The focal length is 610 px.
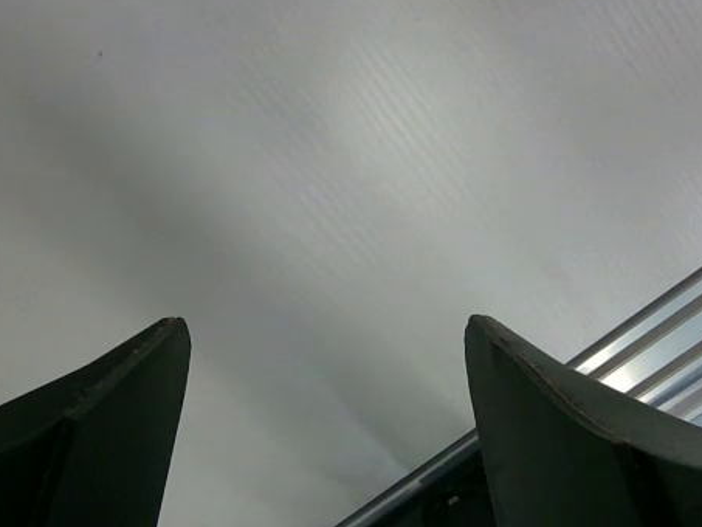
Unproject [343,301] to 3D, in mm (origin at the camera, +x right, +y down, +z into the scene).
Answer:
(-5, 21, 336)

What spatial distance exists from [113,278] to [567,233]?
0.245 m

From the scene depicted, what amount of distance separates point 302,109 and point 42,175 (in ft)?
0.428

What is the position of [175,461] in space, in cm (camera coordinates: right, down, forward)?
(-10.8, 12.2, 37.0)

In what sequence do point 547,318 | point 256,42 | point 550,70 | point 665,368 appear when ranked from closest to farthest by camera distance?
point 256,42
point 550,70
point 547,318
point 665,368

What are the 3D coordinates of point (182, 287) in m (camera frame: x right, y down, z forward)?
(-0.090, 0.013, 0.319)

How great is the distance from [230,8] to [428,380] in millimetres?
232

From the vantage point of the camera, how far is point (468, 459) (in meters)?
0.394

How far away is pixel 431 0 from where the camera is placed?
27.4 centimetres

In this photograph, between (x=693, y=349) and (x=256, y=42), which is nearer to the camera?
(x=256, y=42)

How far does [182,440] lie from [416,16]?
0.892 ft

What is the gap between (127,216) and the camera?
0.299m

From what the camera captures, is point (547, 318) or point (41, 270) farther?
point (547, 318)

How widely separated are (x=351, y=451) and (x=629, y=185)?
0.225m

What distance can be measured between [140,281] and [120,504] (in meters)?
0.229

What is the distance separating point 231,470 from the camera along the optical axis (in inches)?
14.89

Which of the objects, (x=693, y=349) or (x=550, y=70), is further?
(x=693, y=349)

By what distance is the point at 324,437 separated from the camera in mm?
376

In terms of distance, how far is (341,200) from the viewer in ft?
1.018

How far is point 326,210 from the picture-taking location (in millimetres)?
311

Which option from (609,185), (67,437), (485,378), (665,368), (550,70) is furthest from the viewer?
(665,368)

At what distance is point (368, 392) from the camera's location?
365 mm

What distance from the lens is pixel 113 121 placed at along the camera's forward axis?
0.913 ft
